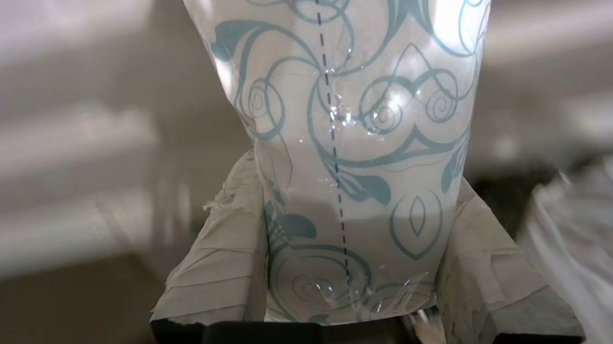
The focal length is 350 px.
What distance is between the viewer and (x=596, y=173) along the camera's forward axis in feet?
1.759

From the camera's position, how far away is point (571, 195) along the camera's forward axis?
1.806ft

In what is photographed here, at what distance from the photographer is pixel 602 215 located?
509mm

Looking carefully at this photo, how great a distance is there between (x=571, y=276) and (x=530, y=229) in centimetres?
9.9

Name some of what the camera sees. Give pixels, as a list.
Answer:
- white packet (349, 115)

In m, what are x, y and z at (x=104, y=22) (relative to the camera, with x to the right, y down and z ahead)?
(-0.164, -0.122, 0.290)

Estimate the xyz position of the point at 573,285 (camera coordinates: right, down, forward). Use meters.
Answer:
(0.430, 0.182, 0.544)

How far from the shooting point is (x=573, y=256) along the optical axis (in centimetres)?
53.6

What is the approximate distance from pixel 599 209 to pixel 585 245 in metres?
0.059

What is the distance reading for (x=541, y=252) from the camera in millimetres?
592

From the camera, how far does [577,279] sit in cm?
53.4

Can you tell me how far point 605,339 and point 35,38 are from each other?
80.4 cm

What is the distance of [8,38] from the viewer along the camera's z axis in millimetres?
300

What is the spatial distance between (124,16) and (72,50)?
57 mm

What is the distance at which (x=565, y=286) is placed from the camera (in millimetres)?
555
